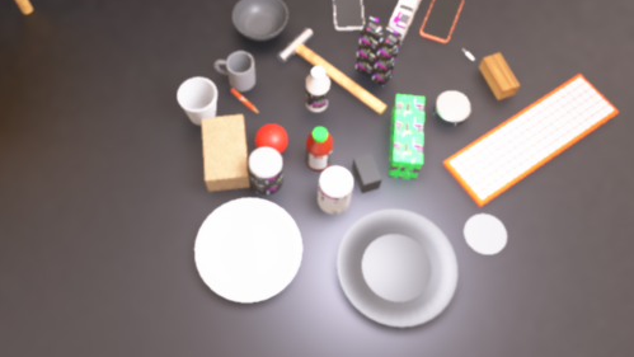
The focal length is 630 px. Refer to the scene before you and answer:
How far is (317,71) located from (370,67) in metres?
0.18

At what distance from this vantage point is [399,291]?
137.9 cm

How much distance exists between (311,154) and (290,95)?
0.22 meters

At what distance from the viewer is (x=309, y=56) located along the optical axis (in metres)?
1.59

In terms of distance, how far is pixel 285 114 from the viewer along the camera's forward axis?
154.5cm

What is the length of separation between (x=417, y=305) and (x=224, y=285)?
41.1cm

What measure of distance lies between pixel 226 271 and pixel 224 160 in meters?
0.24

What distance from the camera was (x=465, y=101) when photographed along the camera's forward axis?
153.5 cm

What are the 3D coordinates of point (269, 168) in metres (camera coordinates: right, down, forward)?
(-0.103, -0.022, 1.367)

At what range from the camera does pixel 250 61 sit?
153.6cm

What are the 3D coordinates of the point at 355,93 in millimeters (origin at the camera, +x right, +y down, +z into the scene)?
(93, -210, 1554)

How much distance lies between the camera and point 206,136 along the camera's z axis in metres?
1.44

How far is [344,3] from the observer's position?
5.496 ft

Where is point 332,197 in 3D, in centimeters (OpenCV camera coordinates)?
(3.1, 4.0, 135.1)

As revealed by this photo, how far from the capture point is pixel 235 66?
1569 mm

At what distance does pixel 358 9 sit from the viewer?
1668 mm
